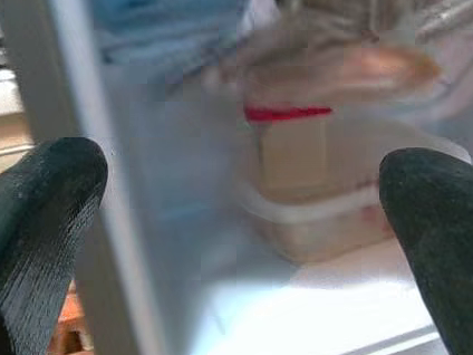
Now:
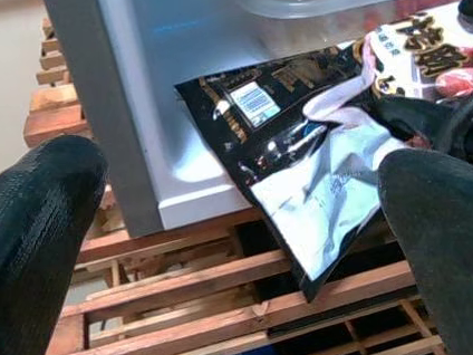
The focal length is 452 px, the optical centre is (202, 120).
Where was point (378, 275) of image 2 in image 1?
out of view
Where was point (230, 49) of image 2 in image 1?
[232, 242]
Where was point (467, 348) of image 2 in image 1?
on the gripper
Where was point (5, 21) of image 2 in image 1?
hidden
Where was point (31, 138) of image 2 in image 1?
hidden
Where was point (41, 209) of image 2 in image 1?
on the gripper
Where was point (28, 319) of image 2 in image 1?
on the gripper
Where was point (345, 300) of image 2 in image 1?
out of view
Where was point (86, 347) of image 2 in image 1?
out of view
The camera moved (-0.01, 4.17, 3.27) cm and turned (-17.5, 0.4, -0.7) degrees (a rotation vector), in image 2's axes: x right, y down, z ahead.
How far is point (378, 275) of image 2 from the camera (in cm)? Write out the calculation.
Same point in image 1: out of view, so can't triangulate
Estimated depth ≈ 24.2 cm
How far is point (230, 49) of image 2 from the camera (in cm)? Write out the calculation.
Same point in image 1: (232, 242)
Lens distortion: small
With the camera's turn undone = (232, 242) rotated by (17.5, -0.4, 0.7) degrees = (227, 101)
Shift in y = 101 - 49 = 52 px
Pixels from centre = 101 - 120 = -19 px
Depth = (focal length * move down - pixels from centre * move ahead) / shift = (452 * 4.17 - (-19) * 3.27) / 52 = (1884.84 - (-62.13)) / 52 = 1946.97 / 52 = 37.4 cm
